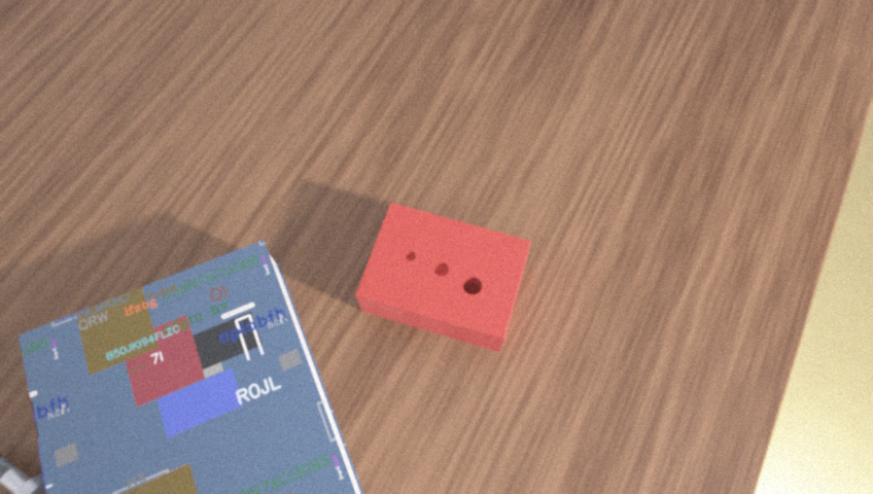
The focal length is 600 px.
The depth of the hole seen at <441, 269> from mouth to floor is 0.4 centimetres.
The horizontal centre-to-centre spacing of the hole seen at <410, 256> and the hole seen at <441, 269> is 1.9 centimetres.
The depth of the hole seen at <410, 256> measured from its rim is 0.3 centimetres.
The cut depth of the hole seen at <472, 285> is 1.4 centimetres.
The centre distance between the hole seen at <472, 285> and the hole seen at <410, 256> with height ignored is 3.8 centimetres.
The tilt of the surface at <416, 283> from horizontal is 0°.
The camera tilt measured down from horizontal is 67°.
